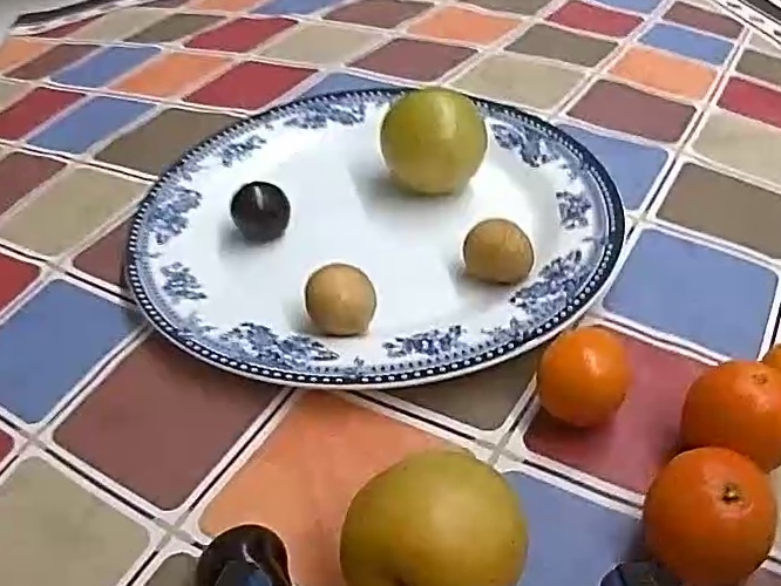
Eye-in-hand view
- With y growing downward, would a filter keeping objects whose y is greater than the y of the green-yellow pear at <433, 140> keep the yellow pear at <433, 540>?
A. yes
B. no
- A
- Turn the image a quarter turn anticlockwise: which of the green-yellow pear at <433, 140> or the yellow pear at <433, 540> is then nearer the right-hand edge?
A. the yellow pear
B. the green-yellow pear
- A
